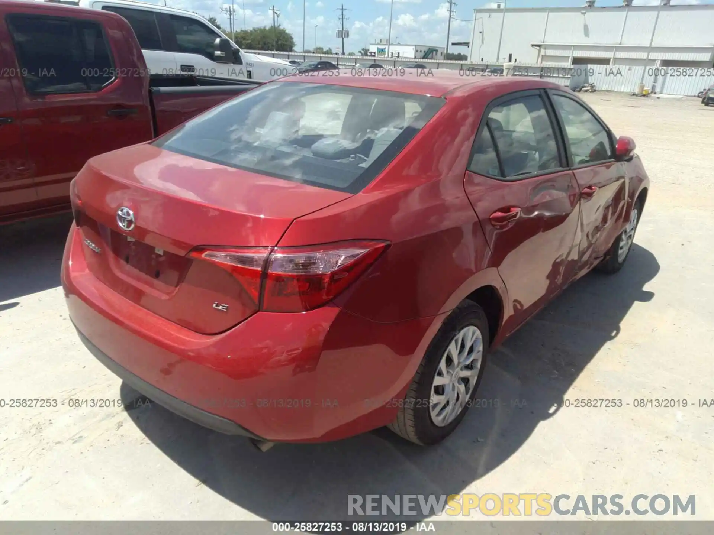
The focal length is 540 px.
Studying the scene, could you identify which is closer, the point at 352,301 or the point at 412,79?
the point at 352,301

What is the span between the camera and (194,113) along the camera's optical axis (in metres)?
5.29

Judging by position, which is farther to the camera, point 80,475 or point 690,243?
point 690,243

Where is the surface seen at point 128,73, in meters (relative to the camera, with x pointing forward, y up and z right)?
(4.76, 1.73, -2.03)

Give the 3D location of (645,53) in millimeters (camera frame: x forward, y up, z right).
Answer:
(56406, 22566, 30394)

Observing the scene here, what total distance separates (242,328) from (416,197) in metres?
0.85

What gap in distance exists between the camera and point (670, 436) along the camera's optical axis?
2.85 m

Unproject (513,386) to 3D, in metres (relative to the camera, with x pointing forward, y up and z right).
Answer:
(3.17, -0.70, 0.93)

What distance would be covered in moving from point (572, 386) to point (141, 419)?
8.00 feet

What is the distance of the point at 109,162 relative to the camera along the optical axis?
244 centimetres

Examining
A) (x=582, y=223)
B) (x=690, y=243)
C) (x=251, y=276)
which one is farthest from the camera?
(x=690, y=243)

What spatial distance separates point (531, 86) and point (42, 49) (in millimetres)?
3751

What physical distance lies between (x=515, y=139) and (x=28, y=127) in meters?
3.59

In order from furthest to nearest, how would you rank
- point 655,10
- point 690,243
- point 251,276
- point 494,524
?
point 655,10
point 690,243
point 494,524
point 251,276

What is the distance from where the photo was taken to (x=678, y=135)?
15.9 meters

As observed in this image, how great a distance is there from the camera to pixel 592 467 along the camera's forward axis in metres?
2.59

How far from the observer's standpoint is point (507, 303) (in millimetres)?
2775

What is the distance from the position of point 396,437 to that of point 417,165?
1.35 metres

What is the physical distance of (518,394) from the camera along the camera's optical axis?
10.2ft

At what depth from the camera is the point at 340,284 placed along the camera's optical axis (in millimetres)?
1832

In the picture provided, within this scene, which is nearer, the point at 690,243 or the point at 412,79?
the point at 412,79

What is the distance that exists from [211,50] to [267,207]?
28.7ft

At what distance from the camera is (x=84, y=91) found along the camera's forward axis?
14.7ft
